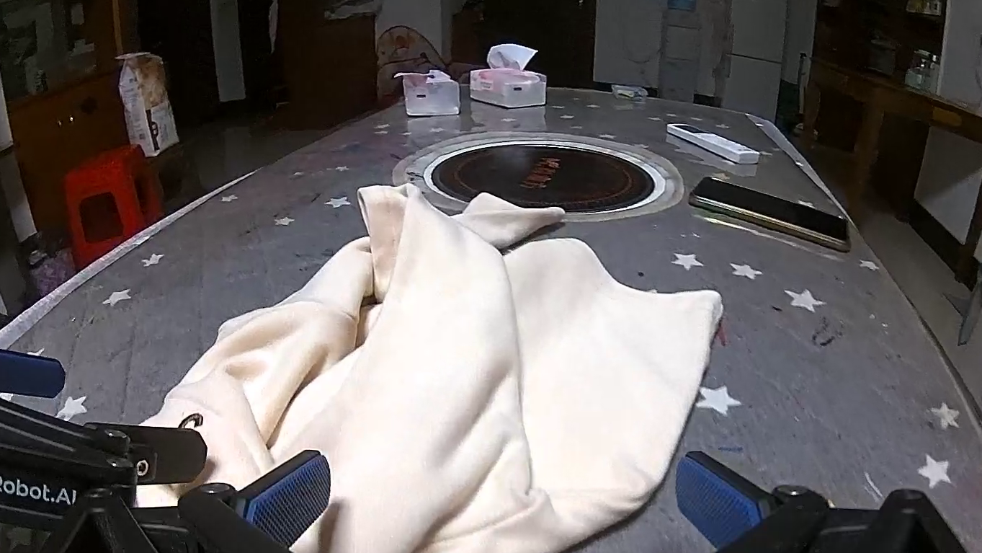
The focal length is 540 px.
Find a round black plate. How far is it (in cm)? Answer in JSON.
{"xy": [532, 177], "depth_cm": 55.2}
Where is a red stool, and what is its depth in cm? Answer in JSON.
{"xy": [112, 192], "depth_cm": 150.5}
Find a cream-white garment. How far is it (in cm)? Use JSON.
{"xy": [492, 401], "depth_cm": 21.6}
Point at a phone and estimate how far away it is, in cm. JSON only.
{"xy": [784, 215], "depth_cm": 45.1}
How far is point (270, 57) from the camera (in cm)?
370.2
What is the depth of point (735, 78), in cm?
380.2
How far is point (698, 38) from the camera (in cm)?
398.7
